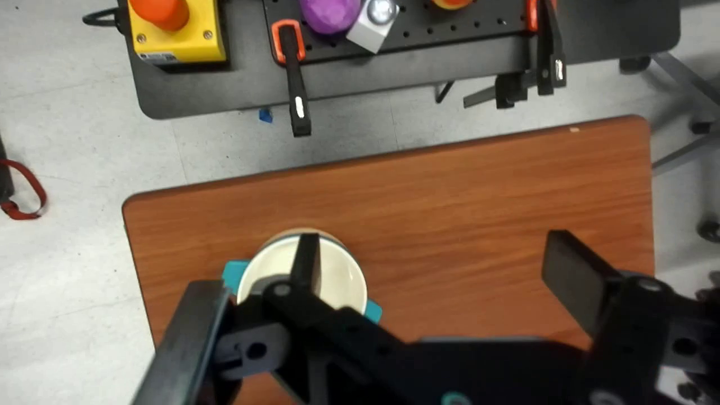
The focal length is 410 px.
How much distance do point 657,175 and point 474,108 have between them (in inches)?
23.67

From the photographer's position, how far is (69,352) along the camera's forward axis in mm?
1146

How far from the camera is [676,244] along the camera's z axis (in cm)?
133.4

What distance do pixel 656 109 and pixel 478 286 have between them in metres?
1.148

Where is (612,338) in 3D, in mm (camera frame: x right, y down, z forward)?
(54, 29, 88)

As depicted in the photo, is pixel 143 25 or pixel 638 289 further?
pixel 143 25

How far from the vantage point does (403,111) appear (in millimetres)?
1162

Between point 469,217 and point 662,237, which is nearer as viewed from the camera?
point 469,217

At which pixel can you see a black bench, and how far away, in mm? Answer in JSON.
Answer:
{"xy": [348, 84], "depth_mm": 443}

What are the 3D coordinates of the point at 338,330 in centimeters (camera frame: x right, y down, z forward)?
(-0.5, 2.8, 9.0)

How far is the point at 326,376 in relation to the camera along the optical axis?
0.313 feet

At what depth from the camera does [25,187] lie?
1.080m

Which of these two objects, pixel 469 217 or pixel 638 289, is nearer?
pixel 638 289

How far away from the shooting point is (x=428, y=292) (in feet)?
1.568

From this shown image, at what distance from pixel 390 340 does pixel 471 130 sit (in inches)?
46.31

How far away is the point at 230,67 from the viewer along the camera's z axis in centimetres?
42.7

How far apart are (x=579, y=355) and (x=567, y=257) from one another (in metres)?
0.061

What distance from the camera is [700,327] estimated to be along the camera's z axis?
110mm
